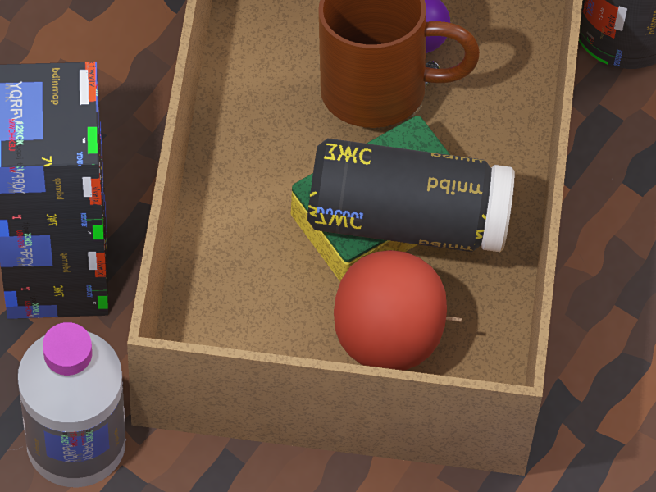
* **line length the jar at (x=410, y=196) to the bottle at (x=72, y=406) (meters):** 0.27
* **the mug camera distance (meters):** 2.02
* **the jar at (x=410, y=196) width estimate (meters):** 0.06
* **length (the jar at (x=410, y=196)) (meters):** 0.13
